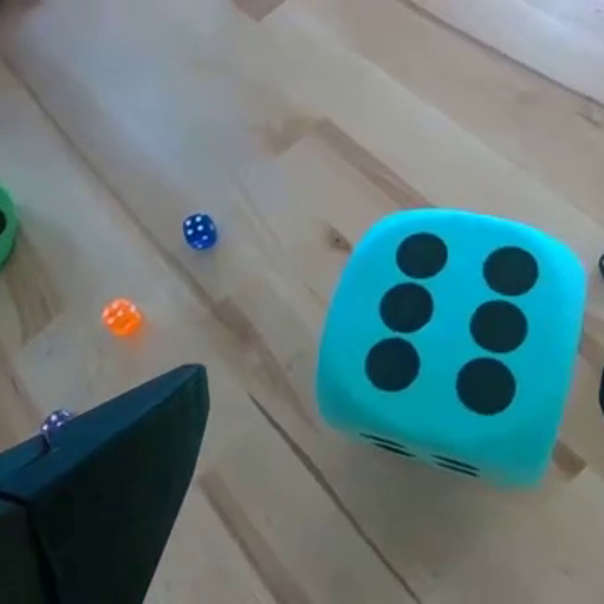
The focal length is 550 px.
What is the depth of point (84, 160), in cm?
34.2
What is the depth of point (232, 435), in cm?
25.5
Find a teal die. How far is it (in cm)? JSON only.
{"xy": [453, 324], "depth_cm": 16.9}
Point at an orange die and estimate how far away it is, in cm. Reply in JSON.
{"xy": [121, 316], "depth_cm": 27.8}
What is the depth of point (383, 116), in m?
0.307
